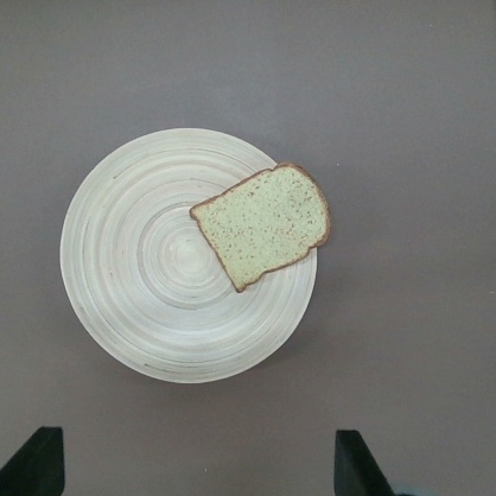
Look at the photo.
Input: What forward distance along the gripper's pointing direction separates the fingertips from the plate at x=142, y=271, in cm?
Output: Approx. 40.3 cm
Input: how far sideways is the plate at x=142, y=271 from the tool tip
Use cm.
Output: Left by 9.7 cm
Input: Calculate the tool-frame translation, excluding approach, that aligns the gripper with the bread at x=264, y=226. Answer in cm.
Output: Right by 4.8 cm and up by 7.5 cm
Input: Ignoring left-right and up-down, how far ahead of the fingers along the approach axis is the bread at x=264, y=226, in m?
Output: Approx. 0.366 m
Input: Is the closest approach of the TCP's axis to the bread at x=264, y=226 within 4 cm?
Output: No
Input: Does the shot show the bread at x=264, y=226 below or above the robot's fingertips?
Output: Above
